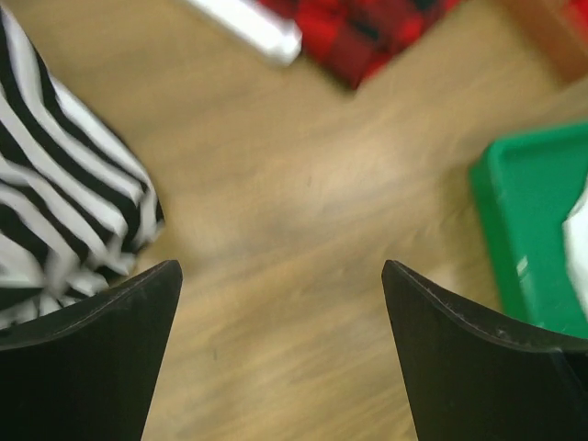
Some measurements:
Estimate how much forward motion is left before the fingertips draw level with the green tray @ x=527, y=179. It's 18.7 centimeters.
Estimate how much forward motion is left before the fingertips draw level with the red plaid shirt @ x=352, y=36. It's 25.4 centimeters.
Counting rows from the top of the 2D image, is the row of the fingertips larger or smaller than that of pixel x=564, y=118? The row number is larger for the fingertips.
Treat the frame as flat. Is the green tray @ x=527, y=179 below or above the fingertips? The green tray @ x=527, y=179 appears above the fingertips in the frame.
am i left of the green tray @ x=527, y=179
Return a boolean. True
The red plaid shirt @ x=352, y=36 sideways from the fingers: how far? Close to 5.7 centimeters right.
